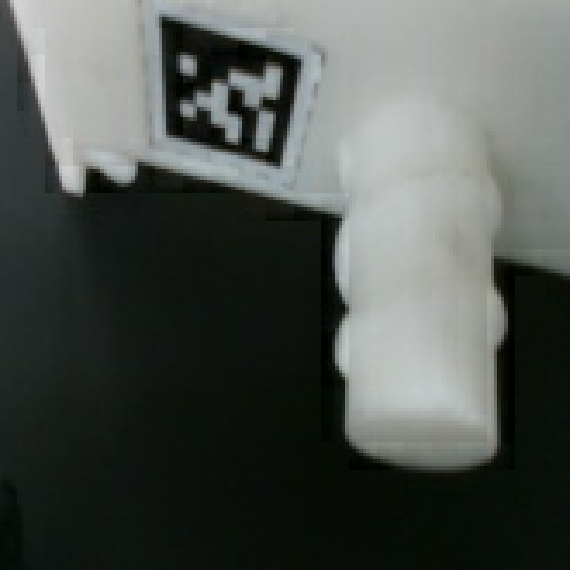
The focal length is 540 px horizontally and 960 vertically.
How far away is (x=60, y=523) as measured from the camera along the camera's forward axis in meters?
0.094

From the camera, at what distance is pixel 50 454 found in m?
0.096

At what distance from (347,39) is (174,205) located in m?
0.049

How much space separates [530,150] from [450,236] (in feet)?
0.061

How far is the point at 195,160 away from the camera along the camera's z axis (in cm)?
9.4

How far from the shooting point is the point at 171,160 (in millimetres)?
95

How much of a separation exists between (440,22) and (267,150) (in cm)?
3.2

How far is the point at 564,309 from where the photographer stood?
11.8 cm

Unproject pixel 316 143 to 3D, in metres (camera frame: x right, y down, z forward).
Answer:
(0.005, -0.013, 0.087)

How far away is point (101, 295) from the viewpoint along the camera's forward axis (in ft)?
0.336

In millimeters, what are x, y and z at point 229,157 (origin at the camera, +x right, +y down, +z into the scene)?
(-9, -12, 92)

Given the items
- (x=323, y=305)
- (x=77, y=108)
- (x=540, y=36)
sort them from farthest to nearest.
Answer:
(x=323, y=305) > (x=77, y=108) > (x=540, y=36)

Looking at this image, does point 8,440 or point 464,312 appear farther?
point 8,440

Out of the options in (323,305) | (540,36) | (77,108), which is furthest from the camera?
(323,305)

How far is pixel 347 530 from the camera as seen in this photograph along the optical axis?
0.101 metres

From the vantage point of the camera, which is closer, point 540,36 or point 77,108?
point 540,36

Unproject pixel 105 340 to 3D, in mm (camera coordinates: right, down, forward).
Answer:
(-33, 6, 101)

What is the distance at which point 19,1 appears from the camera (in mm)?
72

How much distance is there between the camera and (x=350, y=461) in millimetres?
104

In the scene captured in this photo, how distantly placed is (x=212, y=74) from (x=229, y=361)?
0.036 metres

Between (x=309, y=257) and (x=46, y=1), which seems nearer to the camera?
(x=46, y=1)

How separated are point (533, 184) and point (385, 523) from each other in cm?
4.3

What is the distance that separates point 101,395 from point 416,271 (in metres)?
0.058
